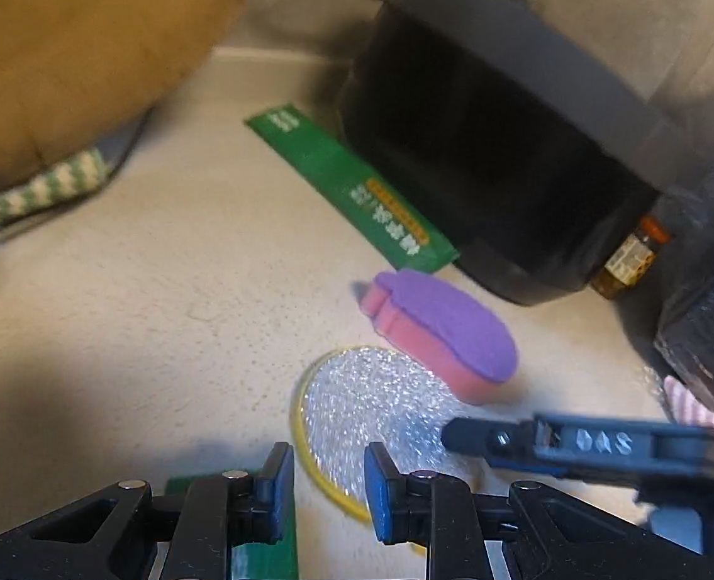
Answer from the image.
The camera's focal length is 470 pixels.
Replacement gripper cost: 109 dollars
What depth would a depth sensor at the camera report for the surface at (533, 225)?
371 millimetres.
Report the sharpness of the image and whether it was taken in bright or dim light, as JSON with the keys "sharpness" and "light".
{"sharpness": "somewhat blurry", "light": "somewhat dim"}
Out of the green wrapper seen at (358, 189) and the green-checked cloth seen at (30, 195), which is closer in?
The green-checked cloth.
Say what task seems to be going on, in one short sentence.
A gripper seems to be reaching toward cleaning items on a countertop, perhaps to pick one up.
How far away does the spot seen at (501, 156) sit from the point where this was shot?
357 millimetres.
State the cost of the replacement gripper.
109 dollars
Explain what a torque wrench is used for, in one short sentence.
It tightens a bolt or nut to a chosen amount of torque.
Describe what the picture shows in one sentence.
A black gripper hovers over a pale countertop holding a purple and pink sponge, a round silvery pad with a yellow rim, a green packet, a small jar and a large black object.
